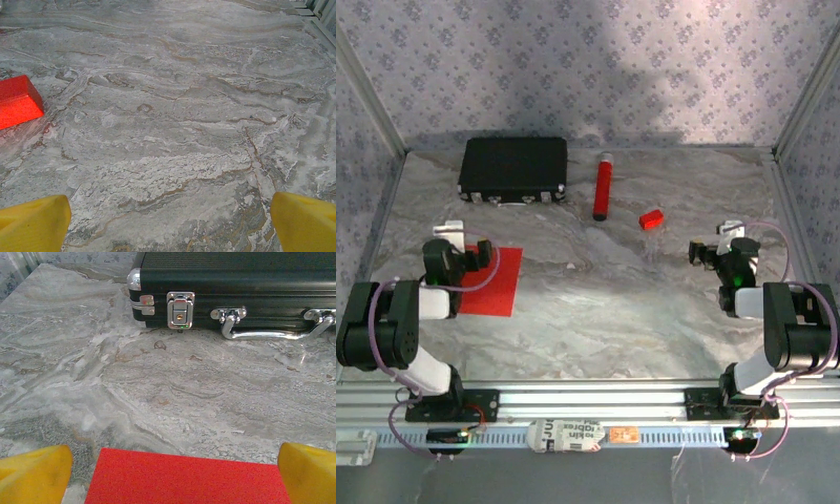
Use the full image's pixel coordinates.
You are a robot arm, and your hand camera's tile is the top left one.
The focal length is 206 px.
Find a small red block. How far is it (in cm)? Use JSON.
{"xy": [18, 102], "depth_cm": 17.3}
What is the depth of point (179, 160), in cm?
16.8
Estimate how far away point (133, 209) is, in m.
0.145
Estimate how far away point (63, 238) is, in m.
0.090
